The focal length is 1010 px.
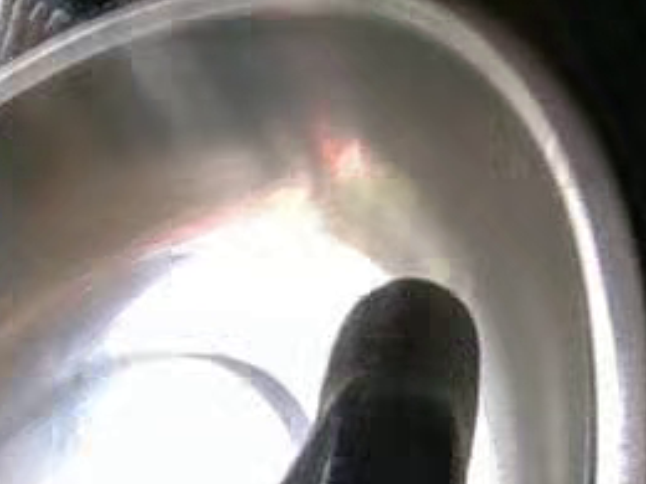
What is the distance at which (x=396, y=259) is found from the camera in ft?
0.495

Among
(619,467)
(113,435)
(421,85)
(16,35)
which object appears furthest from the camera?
(16,35)

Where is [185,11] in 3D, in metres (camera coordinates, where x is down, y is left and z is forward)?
(-0.039, 0.023, 0.174)

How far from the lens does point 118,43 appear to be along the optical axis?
185 mm

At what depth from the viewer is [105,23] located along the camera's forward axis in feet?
0.624

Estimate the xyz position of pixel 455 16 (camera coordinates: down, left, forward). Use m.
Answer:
(-0.027, -0.016, 0.122)

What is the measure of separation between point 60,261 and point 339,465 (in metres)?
0.134

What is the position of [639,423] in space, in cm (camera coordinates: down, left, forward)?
(1.4, -2.4, 7.3)

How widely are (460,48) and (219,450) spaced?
2.77 inches

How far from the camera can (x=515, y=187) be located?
0.116 meters

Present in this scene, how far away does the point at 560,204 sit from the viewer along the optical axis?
100mm

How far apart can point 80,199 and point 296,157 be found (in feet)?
0.163

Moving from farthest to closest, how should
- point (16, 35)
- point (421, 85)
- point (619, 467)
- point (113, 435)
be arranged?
point (16, 35) → point (113, 435) → point (421, 85) → point (619, 467)

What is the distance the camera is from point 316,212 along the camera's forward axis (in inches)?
6.50

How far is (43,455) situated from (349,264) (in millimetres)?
63

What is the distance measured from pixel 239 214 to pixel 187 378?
3.1 centimetres

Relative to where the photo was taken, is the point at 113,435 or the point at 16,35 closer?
the point at 113,435

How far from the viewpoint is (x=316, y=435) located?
7.8 cm

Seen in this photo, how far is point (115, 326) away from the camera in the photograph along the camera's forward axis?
0.595 feet

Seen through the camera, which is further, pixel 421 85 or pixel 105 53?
pixel 105 53

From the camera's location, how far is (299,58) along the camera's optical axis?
0.156m
